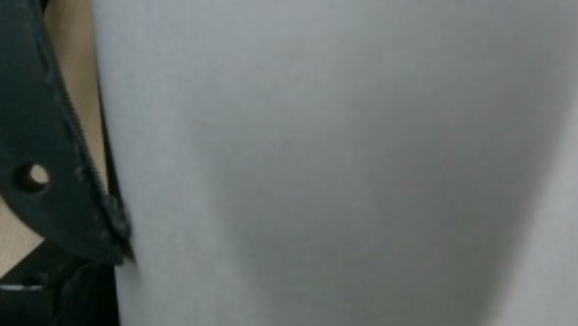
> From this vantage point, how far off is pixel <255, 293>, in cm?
5.3 cm.
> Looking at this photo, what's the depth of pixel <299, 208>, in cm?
Around 4.9 cm.
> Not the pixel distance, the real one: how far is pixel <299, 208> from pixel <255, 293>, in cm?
I get 1.2 cm.
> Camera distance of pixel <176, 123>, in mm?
The camera is 51 mm from pixel <176, 123>.
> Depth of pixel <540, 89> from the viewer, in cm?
About 4.3 cm from the camera.
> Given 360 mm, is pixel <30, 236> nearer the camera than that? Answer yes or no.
Yes.
